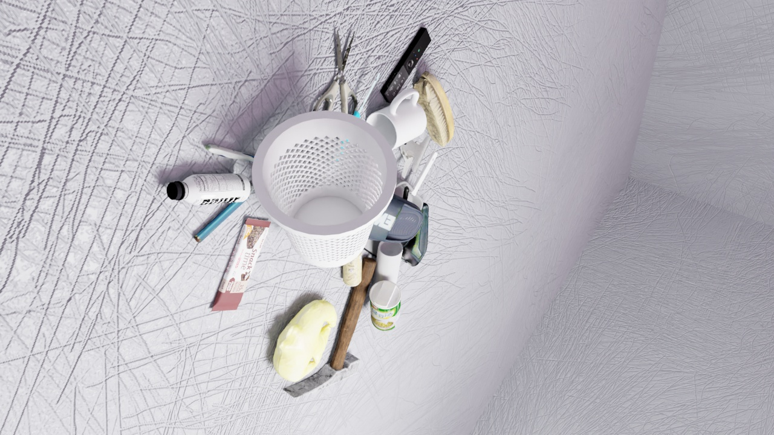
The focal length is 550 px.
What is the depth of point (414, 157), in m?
1.11
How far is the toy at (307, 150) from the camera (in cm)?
88.9
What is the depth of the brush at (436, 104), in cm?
112.3
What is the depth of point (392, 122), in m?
0.96
